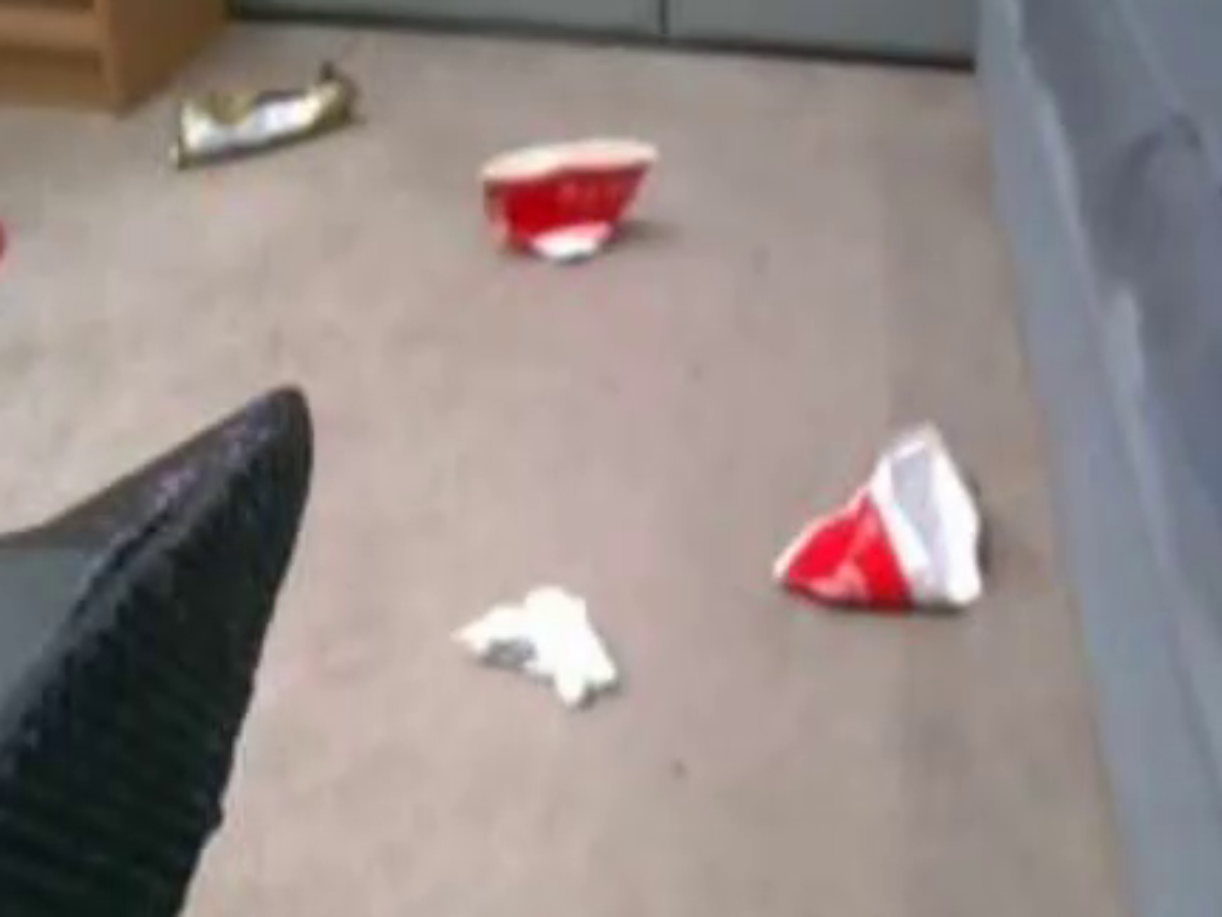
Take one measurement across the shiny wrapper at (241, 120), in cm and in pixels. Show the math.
Actual size ≈ 18.4 cm
Opposite edges: (177, 135), (354, 96)
Size in pixels = √((354 - 177)² + (135 - 96)²) = 181 px
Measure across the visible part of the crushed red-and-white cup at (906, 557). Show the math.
Actual size ≈ 9.4 cm
Opposite edges: (851, 499), (954, 608)
Size in pixels = √((954 - 851)² + (608 - 499)²) = 150 px
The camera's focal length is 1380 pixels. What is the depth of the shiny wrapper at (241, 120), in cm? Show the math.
Distance from the camera = focal length · actual size / size in pixels = 1380 · 18.4 / 181 = 140.3 cm
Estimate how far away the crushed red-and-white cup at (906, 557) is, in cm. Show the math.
Distance from the camera = focal length · actual size / size in pixels = 1380 · 9.4 / 150 = 86.5 cm
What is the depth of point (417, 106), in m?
1.541
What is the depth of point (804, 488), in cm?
98.6
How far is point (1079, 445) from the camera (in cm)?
85.2
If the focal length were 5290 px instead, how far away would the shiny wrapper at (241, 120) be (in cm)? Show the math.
Distance from the camera = focal length · actual size / size in pixels = 5290 · 18.4 / 181 = 537.8 cm
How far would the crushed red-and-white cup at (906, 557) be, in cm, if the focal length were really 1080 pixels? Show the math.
Distance from the camera = focal length · actual size / size in pixels = 1080 · 9.4 / 150 = 67.7 cm
